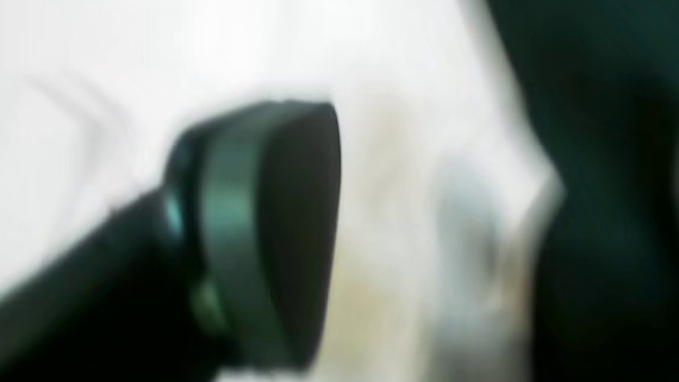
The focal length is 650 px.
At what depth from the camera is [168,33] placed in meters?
0.203

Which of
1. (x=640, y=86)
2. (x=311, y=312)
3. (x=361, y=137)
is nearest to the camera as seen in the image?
(x=311, y=312)

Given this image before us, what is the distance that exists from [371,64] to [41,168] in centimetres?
11.0

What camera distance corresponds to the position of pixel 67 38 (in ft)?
0.709

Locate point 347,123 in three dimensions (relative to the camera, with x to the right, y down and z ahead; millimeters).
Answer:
(3, -19, 186)

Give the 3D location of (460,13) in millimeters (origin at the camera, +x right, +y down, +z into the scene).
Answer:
(32, -47, 169)

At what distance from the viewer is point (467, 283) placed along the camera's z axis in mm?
179

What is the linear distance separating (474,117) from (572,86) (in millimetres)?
35

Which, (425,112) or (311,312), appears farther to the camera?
(425,112)

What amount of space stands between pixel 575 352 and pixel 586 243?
0.097ft

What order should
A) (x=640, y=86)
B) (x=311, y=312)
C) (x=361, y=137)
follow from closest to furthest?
(x=311, y=312) → (x=640, y=86) → (x=361, y=137)

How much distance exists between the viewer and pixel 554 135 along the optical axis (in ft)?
0.489

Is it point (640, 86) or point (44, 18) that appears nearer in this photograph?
point (640, 86)

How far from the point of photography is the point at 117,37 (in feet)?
0.688

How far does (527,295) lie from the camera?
0.172 m

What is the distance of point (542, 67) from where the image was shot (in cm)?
14.6

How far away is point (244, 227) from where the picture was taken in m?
0.080

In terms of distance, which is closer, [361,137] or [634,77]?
[634,77]

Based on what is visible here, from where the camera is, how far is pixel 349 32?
182mm

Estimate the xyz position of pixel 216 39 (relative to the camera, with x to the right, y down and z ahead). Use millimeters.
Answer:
(-33, -43, 198)

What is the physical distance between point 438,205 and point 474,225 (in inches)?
0.45

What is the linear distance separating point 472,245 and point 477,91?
0.042 m

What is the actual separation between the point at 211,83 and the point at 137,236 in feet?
0.411
